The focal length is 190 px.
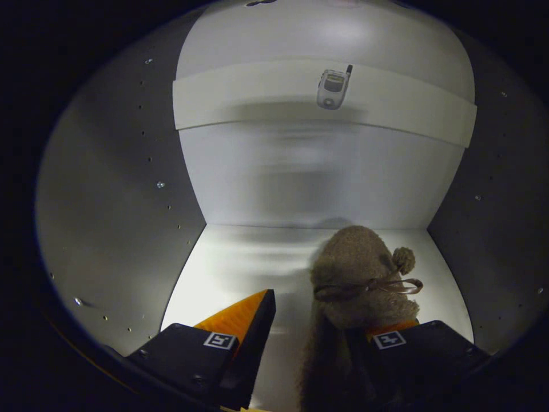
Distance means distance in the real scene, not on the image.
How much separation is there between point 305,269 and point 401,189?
0.506 ft

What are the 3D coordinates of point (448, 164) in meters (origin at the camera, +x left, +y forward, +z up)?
(-0.201, 0.146, 0.062)

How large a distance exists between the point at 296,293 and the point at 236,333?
0.10 meters

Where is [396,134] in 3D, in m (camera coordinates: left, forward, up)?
(-0.116, 0.144, 0.085)

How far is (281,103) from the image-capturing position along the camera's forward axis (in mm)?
147

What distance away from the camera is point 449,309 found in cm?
10.2

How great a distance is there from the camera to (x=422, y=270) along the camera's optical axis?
16.0 centimetres

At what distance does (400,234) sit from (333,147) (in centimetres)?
17.2

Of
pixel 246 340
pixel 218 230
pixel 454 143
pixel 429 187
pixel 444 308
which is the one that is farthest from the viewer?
pixel 218 230

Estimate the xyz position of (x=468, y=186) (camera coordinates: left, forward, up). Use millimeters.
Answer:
(-223, 130, 31)

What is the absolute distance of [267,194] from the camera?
21.6 centimetres

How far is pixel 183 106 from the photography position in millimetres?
154

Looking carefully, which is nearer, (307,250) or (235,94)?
(235,94)

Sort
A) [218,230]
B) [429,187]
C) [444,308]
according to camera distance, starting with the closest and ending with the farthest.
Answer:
1. [444,308]
2. [429,187]
3. [218,230]

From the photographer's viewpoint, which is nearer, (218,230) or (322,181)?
(322,181)

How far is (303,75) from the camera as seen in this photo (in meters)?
0.12

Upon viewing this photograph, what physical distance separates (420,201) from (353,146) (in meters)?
0.13

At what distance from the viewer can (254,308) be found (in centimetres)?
11.0

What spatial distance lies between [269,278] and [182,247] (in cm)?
11.2

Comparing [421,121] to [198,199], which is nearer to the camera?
[421,121]

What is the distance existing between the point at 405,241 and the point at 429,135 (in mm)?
163

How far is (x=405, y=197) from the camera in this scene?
189 mm

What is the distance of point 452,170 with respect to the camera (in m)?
0.15
